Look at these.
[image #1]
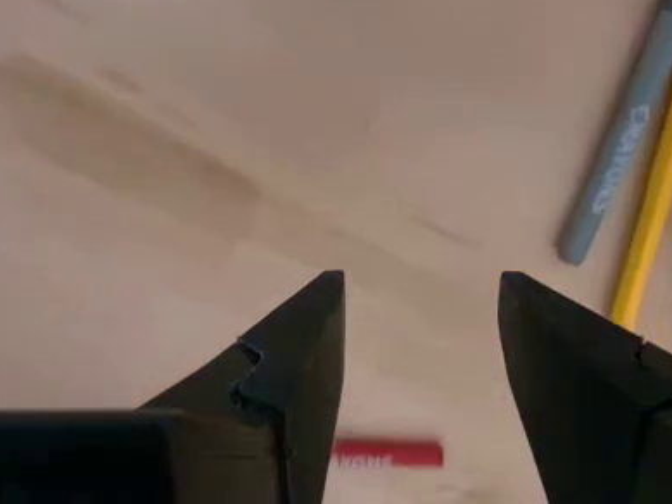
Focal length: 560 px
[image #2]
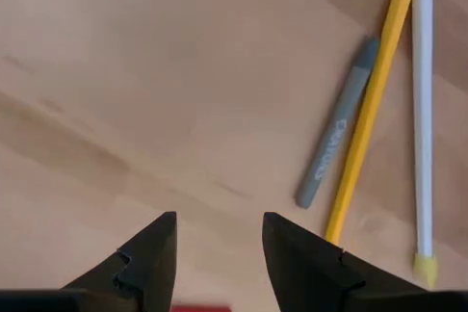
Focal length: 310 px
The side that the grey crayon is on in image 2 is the right.
